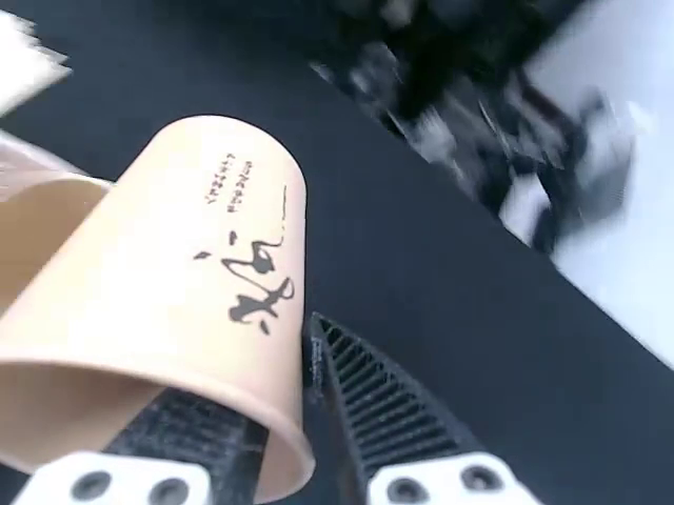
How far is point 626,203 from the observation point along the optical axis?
97.0 cm

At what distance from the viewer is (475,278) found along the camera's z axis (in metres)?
0.455

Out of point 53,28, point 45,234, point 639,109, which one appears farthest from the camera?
point 639,109

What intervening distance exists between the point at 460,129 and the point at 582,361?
0.817 m

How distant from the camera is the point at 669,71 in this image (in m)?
1.124

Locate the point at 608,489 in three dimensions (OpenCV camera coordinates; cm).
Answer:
(24.3, 21.4, 41.9)

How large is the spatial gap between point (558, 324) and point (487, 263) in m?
0.091

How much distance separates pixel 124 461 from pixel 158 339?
0.021 meters

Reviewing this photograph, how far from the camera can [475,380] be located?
417 millimetres

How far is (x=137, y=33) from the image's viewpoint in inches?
17.34

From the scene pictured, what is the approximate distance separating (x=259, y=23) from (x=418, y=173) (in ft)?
0.731

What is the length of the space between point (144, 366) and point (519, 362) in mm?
416

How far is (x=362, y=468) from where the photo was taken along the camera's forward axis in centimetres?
8.2

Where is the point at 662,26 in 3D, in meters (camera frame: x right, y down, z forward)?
(0.817, -0.541, 1.169)

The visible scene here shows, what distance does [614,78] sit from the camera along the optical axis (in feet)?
4.287

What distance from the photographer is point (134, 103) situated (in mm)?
412

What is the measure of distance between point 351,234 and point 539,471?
25.7 centimetres

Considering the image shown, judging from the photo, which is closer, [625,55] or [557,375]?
[557,375]

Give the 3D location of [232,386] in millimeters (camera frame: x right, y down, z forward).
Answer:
(-19, 27, 91)

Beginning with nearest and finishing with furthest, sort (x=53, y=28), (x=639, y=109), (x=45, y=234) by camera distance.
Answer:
(x=45, y=234) → (x=53, y=28) → (x=639, y=109)

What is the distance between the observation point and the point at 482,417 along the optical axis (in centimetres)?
40.6

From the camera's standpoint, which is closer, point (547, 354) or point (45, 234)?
point (45, 234)
